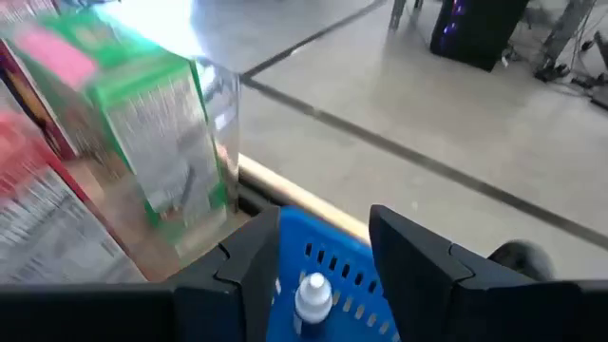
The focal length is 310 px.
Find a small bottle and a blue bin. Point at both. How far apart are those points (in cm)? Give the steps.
Small bottle: pixel (313, 294), depth ≈ 14.5 cm
Blue bin: pixel (319, 250), depth ≈ 16.1 cm
Offset in the image plane ≈ 1.7 cm
Depth offset = 16.1 - 14.5 = 1.6 cm
Total distance = √(offset in the image plane² + depth offset²) = √(1.7² + 1.6²) = 2.3 cm
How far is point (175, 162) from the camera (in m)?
0.132
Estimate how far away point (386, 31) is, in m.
2.575
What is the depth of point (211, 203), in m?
0.174
